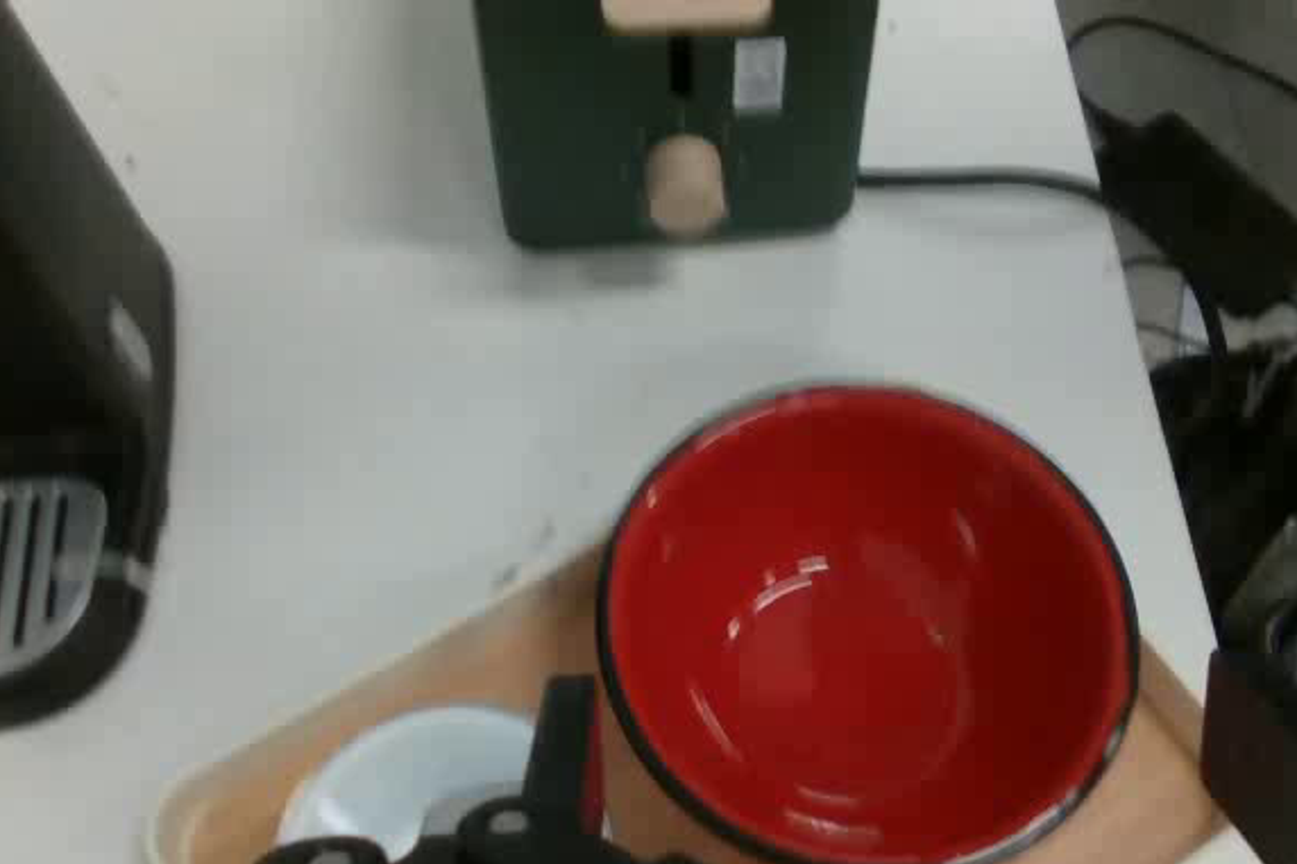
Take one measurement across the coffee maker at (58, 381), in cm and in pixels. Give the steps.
Actual size ≈ 19.8 cm
Opposite edges: (58, 87), (58, 713)
Size in pixels = 713 - 87 = 626 px
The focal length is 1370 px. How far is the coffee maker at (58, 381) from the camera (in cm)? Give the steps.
Depth = focal length × actual size / size in pixels = 1370 × 19.8 / 626 = 43.3 cm
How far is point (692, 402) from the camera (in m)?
0.502
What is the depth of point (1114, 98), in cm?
130.7
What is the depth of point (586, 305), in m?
0.520
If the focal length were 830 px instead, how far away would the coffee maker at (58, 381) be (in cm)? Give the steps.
Depth = focal length × actual size / size in pixels = 830 × 19.8 / 626 = 26.3 cm
